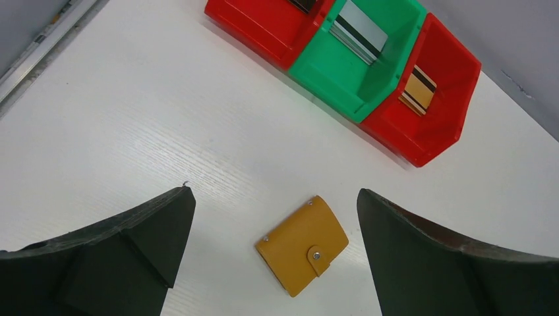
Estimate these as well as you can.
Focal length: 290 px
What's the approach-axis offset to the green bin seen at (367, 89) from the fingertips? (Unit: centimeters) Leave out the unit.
25.3
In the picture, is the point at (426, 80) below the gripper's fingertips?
no
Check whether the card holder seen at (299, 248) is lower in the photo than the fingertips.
yes
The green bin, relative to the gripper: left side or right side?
right
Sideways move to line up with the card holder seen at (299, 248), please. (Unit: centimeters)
right by 2.4
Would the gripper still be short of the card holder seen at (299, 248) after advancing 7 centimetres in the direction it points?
no
